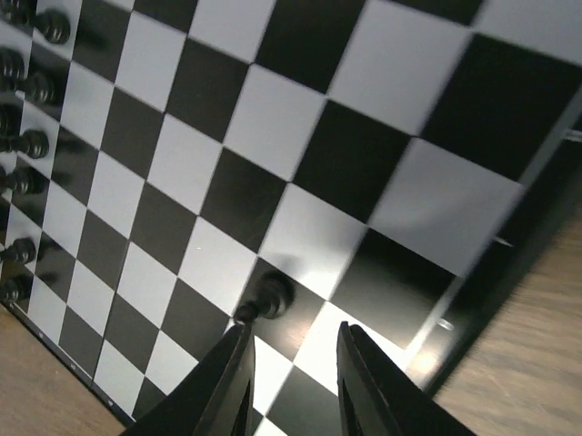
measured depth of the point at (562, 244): 109 millimeters
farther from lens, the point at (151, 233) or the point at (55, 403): The point at (55, 403)
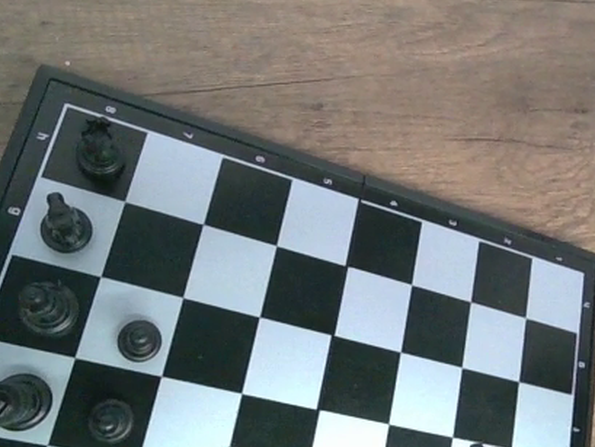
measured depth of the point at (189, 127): 253 millimeters
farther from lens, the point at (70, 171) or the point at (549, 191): The point at (549, 191)
